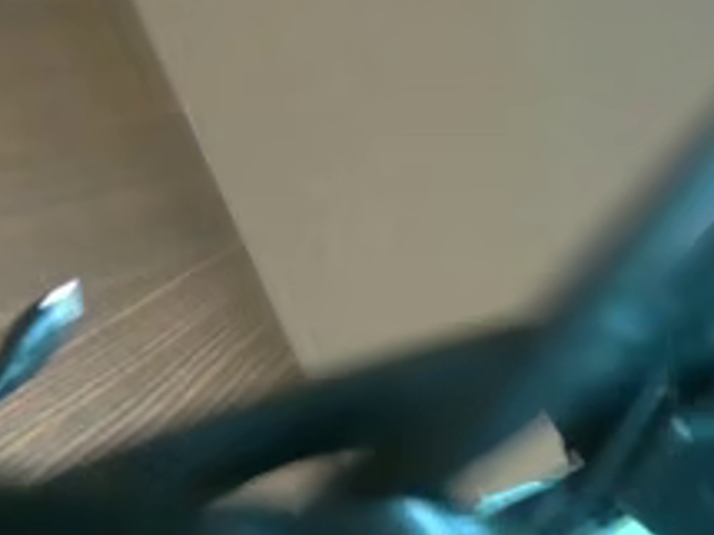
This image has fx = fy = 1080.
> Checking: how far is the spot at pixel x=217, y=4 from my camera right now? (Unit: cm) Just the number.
87.4
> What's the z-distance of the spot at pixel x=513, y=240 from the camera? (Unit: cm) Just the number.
84.8
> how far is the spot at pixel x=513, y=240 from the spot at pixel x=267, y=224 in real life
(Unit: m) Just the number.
0.208
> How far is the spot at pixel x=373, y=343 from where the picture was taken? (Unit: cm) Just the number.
90.4
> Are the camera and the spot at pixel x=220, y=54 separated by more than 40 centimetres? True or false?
True.
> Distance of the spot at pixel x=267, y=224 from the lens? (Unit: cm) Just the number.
90.8
